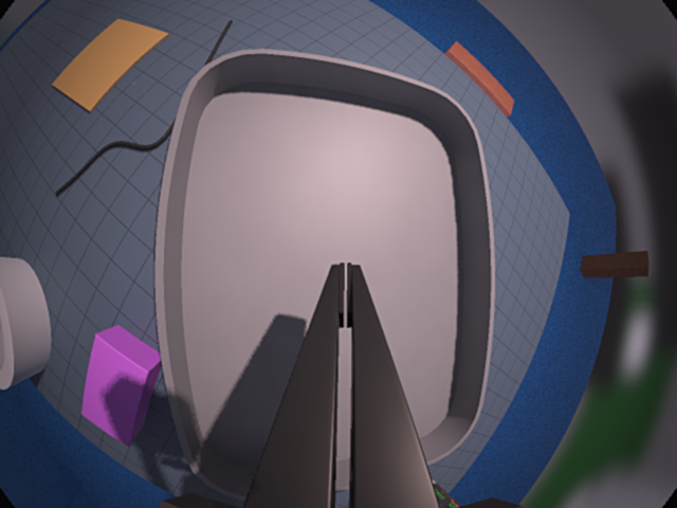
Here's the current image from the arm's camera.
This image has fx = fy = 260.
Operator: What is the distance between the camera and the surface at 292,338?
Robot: 16.2 centimeters
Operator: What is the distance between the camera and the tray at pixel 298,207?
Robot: 16.9 centimeters
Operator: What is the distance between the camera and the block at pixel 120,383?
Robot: 10.0 centimeters
